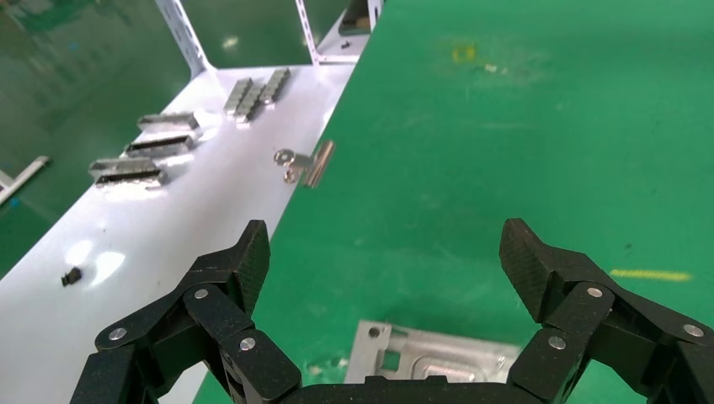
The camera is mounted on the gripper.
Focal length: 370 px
Input: Checking: how far is point (174, 325) from my camera right now?
Output: I'd estimate 10.1 centimeters.
Input: Point (466, 92) or point (12, 160), which one's closer?
Output: point (466, 92)
Input: Find the depth of point (141, 190).
Output: Around 59.0 centimeters.
Input: Point (39, 343) — depth?
Output: Somewhere near 43.8 centimeters.
Input: In this picture, how far from the camera is point (151, 338)?
Output: It's roughly 9.4 centimeters from the lens.
